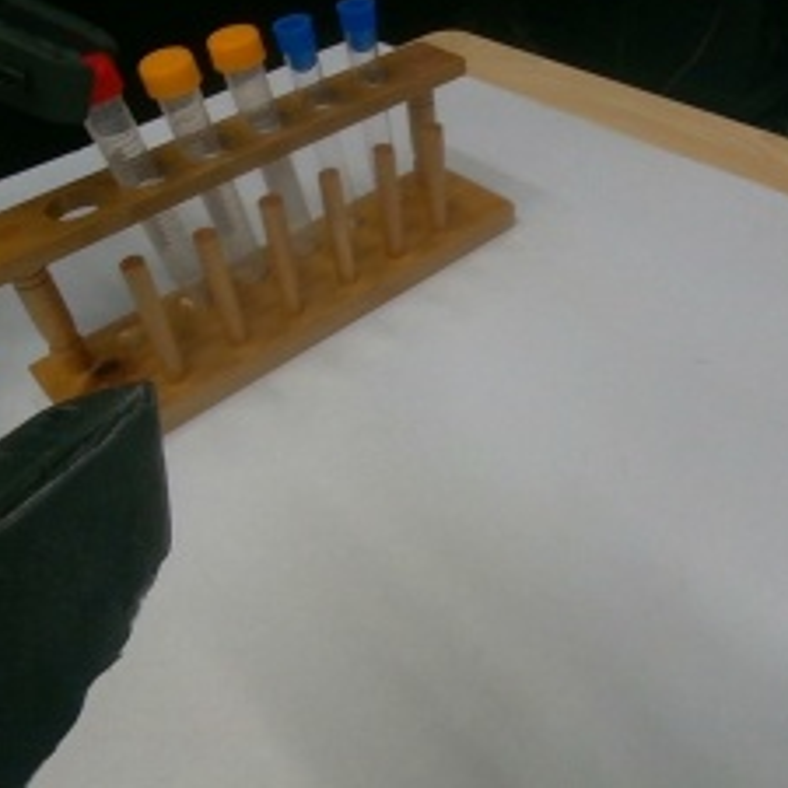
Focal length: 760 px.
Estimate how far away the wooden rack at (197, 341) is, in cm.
33.7
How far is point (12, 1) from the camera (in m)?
0.275
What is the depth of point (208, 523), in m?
0.286
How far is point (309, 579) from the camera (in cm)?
26.7
